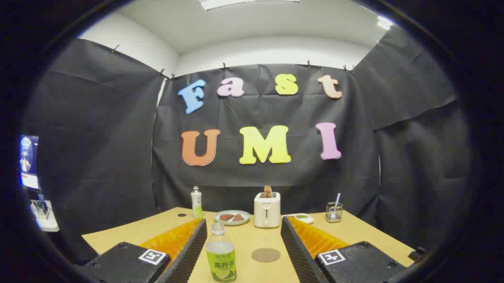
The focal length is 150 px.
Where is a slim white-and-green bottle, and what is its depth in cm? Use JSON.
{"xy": [195, 203], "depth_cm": 77.0}
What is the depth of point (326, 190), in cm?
87.5
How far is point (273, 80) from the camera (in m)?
1.069
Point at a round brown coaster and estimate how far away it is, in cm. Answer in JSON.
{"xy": [265, 254], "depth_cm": 39.5}
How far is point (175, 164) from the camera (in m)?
1.055
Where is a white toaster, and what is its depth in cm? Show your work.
Position in the image: (266, 209)
Edges: (253, 209), (280, 209)
Apparent size = 280 - 253 = 27 px
True size ~ 12.1 cm
Depth = focal length * true size / apparent size = 150 * 12.1 / 27 = 67.2 cm
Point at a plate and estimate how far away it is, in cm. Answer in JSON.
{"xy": [232, 217], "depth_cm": 77.9}
